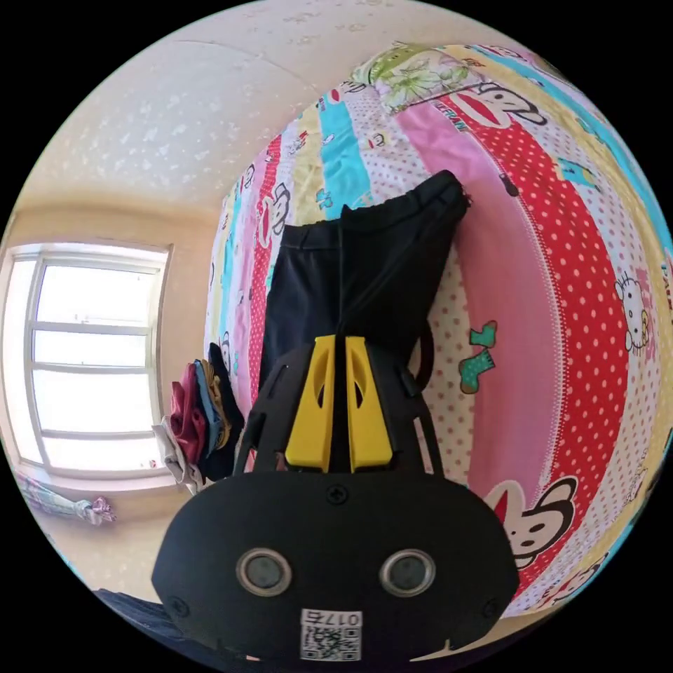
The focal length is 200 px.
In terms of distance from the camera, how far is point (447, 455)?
8.91 inches

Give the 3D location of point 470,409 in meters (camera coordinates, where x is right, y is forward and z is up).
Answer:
(0.169, 0.211, -0.084)

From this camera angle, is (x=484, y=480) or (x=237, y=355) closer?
(x=484, y=480)

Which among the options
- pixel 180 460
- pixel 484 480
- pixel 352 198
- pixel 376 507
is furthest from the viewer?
pixel 180 460

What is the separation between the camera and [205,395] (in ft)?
2.02

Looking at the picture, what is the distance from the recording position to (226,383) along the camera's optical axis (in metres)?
0.69

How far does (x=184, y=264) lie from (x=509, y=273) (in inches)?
71.05

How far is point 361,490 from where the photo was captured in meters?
0.05

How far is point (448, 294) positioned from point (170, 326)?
1.64m

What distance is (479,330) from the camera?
0.671 ft

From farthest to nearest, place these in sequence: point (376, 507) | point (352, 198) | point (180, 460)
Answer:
point (180, 460), point (352, 198), point (376, 507)

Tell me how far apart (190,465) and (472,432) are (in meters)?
0.89

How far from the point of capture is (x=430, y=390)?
9.75 inches

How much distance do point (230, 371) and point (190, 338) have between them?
2.873 ft

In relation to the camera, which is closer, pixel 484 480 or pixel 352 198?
pixel 484 480

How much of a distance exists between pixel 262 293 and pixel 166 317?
3.900 feet

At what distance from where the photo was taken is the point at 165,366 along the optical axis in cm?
108.0

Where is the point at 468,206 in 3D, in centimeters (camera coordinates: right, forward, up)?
(17.9, 19.6, 18.9)

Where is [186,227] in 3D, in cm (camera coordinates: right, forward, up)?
(-122.5, 112.2, 93.0)

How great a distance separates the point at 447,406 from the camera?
9.11 inches

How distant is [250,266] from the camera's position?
0.60 meters

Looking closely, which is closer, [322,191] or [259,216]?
[322,191]

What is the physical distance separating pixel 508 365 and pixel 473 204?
0.22 metres
